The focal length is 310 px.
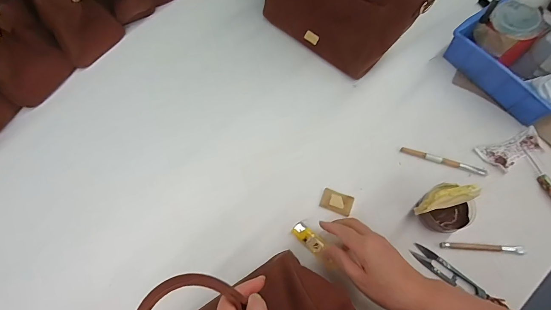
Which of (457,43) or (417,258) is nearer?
(417,258)

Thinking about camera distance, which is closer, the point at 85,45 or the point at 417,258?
the point at 417,258

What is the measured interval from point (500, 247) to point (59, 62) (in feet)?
2.605

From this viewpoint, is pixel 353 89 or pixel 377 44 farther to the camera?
pixel 353 89

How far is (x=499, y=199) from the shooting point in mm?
468

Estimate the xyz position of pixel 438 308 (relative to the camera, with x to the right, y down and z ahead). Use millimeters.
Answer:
(164, 154, 313)

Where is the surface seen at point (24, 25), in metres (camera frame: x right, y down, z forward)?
(-0.422, -0.217, 0.523)

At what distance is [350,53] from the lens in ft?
1.726

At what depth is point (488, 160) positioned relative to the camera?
1.601ft

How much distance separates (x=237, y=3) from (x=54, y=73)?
1.238 feet

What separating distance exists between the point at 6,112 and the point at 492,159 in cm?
82.6

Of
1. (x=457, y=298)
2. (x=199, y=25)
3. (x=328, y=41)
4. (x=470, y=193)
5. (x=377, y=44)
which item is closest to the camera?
(x=457, y=298)

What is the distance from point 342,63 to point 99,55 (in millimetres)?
472

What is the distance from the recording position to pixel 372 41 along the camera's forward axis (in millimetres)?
499

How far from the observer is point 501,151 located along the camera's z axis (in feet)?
1.604

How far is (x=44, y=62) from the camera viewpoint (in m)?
0.564

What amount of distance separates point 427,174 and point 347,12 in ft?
0.932

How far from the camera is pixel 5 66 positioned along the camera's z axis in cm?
50.7

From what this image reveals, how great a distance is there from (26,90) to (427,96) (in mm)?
712

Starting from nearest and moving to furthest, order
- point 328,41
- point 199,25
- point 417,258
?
point 417,258 → point 328,41 → point 199,25

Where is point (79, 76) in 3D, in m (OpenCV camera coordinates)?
(-0.383, -0.154, 0.609)

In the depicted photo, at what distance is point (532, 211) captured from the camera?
45.8cm

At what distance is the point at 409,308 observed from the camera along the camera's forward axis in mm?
323
